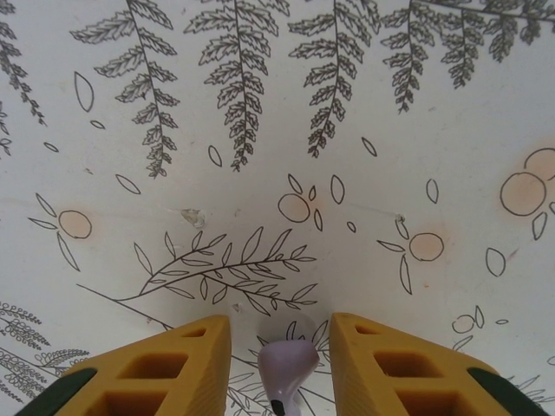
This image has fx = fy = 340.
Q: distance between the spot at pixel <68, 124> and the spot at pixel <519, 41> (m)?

about 0.098 m

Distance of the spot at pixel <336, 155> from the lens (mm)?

about 77 mm

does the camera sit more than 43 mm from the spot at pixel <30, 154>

yes

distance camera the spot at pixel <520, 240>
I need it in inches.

about 3.2 in

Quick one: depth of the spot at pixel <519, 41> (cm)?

about 6.7 cm

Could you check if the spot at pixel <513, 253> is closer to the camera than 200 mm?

yes

